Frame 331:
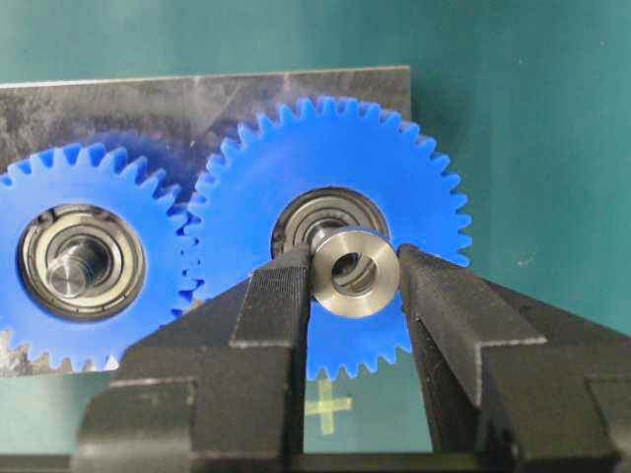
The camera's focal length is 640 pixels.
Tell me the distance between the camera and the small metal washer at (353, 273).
roughly 6.8 inches

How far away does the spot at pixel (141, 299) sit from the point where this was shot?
roughly 7.1 inches

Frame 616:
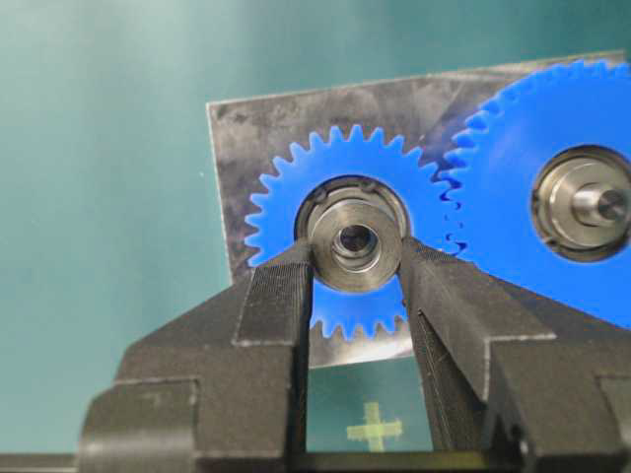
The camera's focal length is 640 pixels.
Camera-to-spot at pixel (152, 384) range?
roughly 3.2 inches

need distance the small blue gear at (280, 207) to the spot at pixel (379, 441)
roughly 4.7 inches

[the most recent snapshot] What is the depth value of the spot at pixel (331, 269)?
roughly 6.7 inches

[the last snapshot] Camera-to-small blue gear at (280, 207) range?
roughly 7.4 inches

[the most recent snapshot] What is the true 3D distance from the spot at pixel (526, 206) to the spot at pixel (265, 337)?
roughly 4.7 inches

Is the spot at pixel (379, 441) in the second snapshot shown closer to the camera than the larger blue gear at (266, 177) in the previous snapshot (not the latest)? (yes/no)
no

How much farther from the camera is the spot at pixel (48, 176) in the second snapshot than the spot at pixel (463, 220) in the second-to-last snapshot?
2.3 inches

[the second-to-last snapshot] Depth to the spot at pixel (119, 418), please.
roughly 3.0 inches

